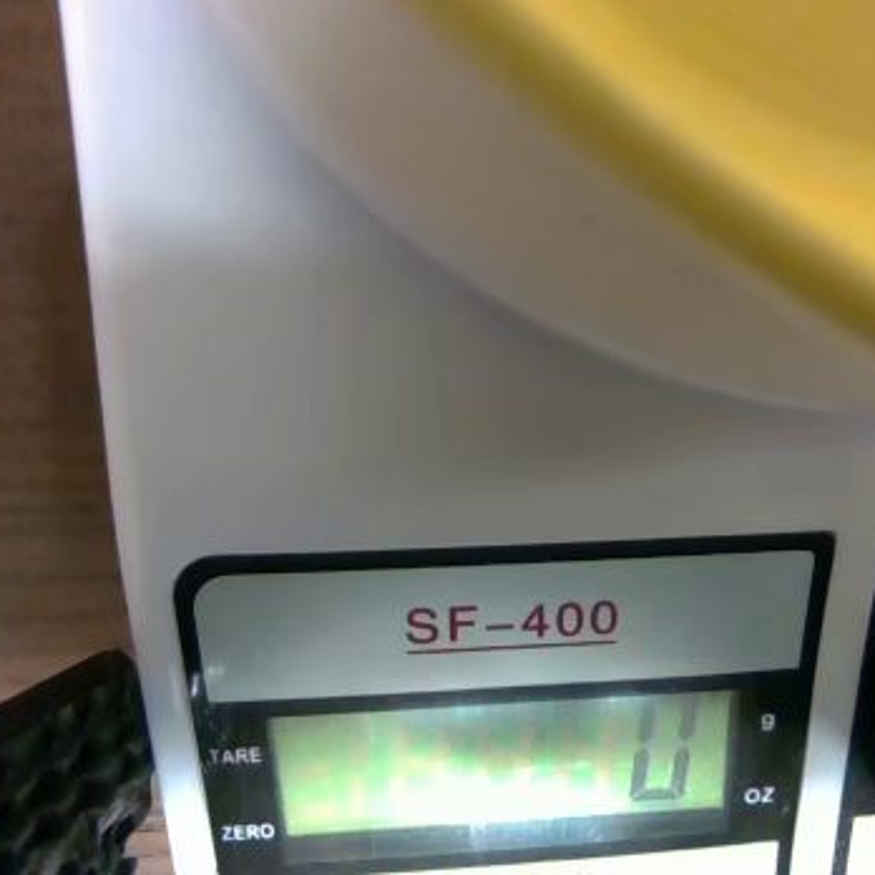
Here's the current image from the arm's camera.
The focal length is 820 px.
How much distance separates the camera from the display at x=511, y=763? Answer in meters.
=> 0.091 m.
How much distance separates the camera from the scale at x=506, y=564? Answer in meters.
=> 0.083 m.
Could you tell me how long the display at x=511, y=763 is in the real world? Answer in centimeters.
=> 5.0 cm.
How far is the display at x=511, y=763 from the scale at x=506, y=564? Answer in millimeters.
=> 25 mm.
